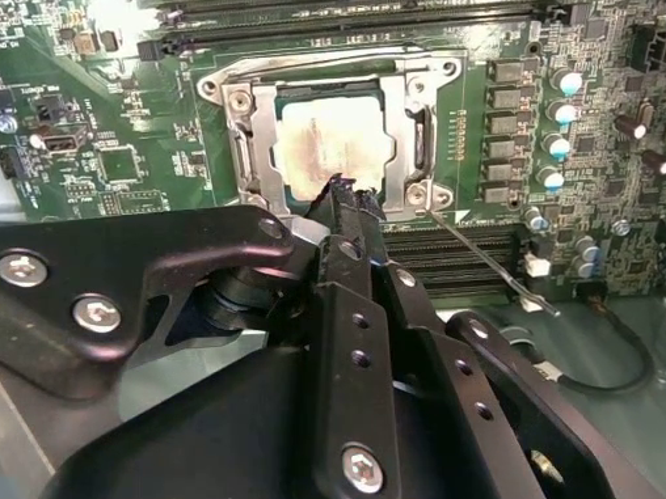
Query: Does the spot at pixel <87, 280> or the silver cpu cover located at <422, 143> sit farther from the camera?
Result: My answer is the silver cpu cover located at <422, 143>.
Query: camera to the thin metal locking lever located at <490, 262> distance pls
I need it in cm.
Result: Its depth is about 24.7 centimeters.
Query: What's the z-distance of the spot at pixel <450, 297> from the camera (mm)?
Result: 261 millimeters, roughly.
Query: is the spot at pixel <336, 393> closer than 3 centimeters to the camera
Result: nope
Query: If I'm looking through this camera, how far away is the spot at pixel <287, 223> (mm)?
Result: Roughly 129 millimeters.
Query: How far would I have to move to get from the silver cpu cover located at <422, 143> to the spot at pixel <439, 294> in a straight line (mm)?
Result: Just about 81 millimeters.
